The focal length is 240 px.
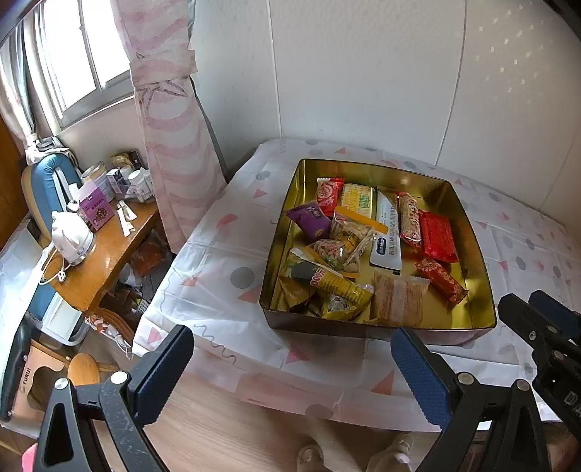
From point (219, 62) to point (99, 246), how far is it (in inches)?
27.74

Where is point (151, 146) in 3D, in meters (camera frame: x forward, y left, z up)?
(0.391, 0.274, 0.185)

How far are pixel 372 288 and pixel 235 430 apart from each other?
2.701 ft

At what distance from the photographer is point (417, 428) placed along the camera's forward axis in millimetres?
170

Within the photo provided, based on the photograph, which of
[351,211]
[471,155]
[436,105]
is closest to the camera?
[351,211]

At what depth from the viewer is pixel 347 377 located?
0.682ft

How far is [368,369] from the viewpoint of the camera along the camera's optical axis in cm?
21.2

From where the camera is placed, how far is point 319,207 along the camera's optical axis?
1.125 feet

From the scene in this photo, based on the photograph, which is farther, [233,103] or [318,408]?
[233,103]

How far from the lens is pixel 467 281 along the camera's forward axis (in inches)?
10.46

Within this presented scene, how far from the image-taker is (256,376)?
21.8cm

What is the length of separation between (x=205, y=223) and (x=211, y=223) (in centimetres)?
1.1

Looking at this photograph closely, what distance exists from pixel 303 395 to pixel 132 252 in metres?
0.695

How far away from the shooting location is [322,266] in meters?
0.279

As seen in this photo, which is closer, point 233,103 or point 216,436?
point 233,103

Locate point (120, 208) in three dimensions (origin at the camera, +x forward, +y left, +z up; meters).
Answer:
(0.741, 0.655, 0.119)

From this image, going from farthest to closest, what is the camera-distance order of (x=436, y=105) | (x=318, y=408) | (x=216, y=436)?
(x=216, y=436), (x=436, y=105), (x=318, y=408)

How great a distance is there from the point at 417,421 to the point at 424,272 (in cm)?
19.1

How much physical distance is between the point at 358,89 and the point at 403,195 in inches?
10.26

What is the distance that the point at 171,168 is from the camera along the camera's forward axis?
0.412 meters

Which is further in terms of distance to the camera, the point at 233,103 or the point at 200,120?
the point at 233,103

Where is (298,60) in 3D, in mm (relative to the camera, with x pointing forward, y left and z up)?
(416, -17, 387)

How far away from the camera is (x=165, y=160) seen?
1.319 feet
